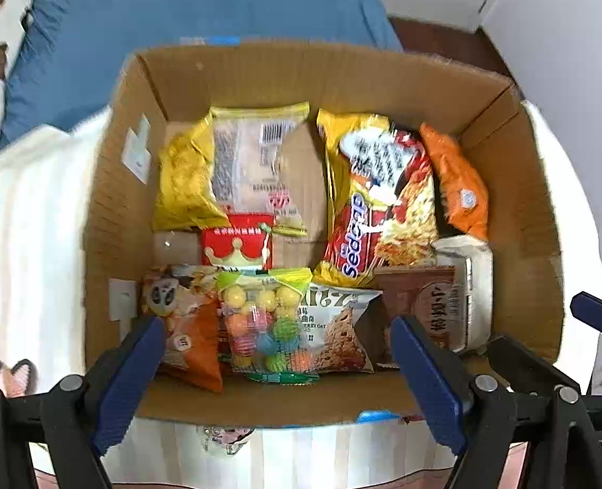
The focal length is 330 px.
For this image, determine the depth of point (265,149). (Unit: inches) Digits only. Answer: 9.7
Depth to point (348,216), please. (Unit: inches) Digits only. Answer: 10.0
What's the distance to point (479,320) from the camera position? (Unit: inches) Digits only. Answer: 9.9
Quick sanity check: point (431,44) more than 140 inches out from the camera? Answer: No
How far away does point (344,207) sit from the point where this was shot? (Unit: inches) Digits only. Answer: 10.2
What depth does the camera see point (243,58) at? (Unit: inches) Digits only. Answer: 8.4
